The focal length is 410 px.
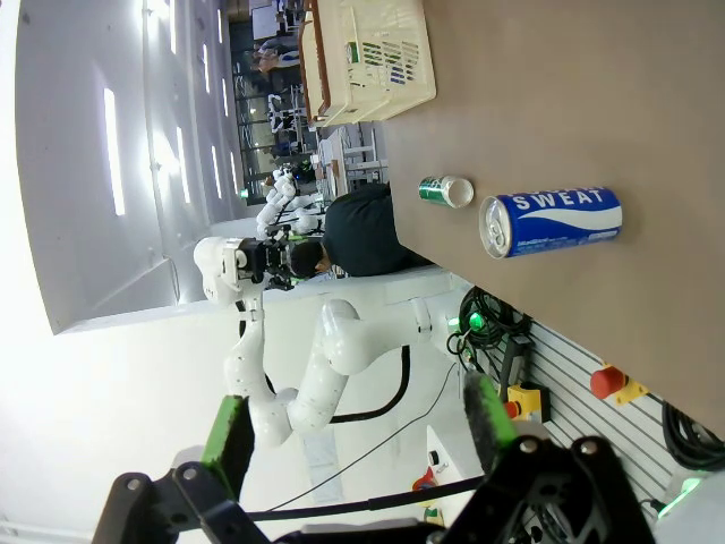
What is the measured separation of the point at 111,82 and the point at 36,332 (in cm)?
218.1

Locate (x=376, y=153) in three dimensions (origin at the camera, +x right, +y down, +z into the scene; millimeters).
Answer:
(188, -1623, 5063)

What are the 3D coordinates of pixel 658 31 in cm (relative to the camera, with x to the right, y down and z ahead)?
(23.8, -19.9, 21.5)

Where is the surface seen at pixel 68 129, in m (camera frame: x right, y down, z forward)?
(-1.964, -1.004, 2.079)

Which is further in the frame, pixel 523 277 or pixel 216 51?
pixel 216 51

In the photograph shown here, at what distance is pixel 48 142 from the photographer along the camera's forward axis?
1.842 m

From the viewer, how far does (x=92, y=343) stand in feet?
6.025

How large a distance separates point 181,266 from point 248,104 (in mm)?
3386

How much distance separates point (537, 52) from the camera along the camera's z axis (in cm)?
38.4

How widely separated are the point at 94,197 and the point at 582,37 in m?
3.141

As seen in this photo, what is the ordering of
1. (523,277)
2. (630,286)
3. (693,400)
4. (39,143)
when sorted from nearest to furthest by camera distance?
(693,400), (630,286), (523,277), (39,143)

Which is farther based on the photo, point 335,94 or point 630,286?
point 335,94

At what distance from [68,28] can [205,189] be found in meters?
3.775

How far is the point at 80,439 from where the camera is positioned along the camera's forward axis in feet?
6.235

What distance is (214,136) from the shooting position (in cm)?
587.2

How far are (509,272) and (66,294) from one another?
8.392 feet

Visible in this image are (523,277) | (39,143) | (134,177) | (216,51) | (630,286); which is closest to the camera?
(630,286)

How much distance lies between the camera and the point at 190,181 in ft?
16.330

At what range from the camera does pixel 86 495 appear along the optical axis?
6.382 ft

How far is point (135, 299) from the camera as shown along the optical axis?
10.460ft

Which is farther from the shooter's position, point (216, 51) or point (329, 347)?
point (216, 51)

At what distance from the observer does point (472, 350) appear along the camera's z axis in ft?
3.111

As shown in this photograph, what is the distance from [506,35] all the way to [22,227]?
7.807 feet
